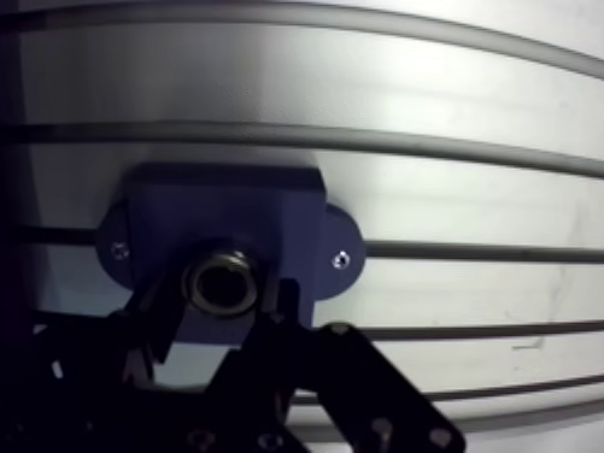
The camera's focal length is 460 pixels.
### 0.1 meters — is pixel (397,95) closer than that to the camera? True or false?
false

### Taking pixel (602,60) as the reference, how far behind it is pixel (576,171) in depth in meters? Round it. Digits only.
0.03

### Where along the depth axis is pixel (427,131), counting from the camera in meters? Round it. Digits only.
0.19

